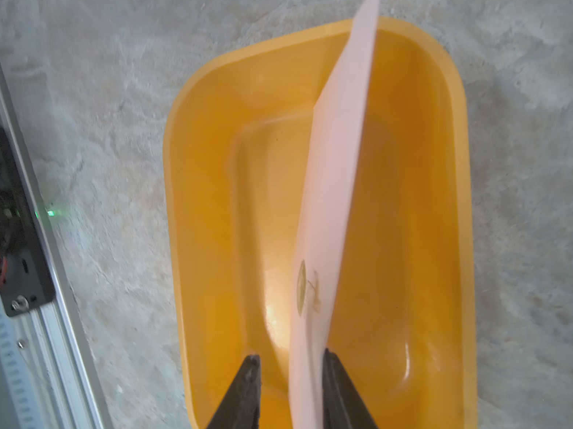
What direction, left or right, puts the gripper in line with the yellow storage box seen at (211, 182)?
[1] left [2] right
1

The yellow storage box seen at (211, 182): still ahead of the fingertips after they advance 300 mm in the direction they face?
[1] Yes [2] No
2

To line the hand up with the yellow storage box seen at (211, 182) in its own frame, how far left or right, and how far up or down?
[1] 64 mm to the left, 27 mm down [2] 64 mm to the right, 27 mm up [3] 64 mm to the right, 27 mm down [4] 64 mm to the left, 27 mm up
4

